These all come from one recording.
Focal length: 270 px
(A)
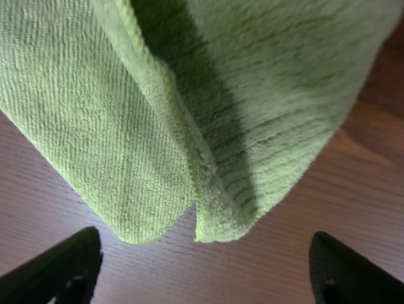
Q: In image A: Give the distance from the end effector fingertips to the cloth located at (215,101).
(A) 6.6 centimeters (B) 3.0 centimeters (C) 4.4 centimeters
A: (A)
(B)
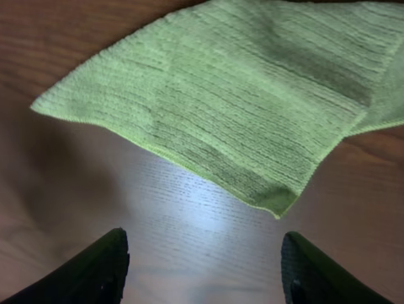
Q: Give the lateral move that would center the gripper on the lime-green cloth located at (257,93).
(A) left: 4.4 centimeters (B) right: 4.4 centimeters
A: (B)
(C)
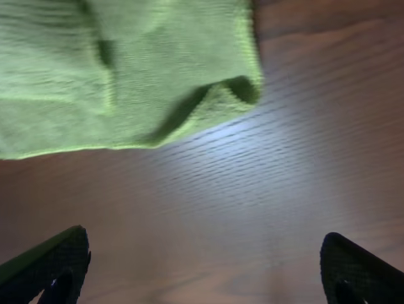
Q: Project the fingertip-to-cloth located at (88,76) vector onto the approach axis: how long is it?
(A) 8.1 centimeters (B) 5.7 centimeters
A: (B)
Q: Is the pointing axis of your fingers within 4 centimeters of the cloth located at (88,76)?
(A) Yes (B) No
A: (B)
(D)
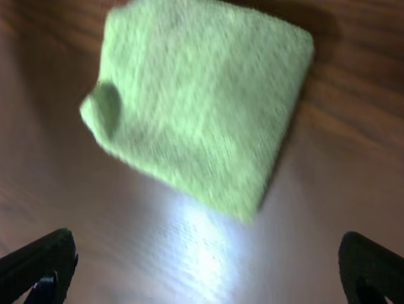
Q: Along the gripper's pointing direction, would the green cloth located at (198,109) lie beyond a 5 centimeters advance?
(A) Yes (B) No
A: (A)
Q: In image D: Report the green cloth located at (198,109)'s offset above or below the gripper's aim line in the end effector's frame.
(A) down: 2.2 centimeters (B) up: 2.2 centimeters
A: (B)
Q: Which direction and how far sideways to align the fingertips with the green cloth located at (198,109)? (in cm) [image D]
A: Left: 0.4 centimeters
